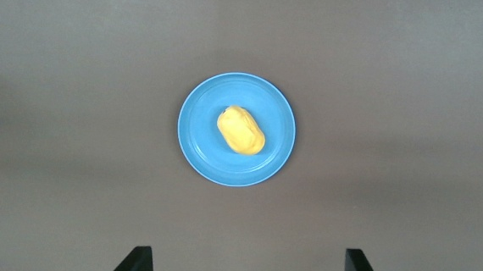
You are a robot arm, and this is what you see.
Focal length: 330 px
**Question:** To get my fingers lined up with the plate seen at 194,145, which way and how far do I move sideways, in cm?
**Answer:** left 12.4 centimetres

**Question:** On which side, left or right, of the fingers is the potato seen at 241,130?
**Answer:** left

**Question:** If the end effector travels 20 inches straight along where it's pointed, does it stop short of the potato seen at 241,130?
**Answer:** no

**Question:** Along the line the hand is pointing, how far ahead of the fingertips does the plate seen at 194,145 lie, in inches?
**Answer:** 16.2 inches

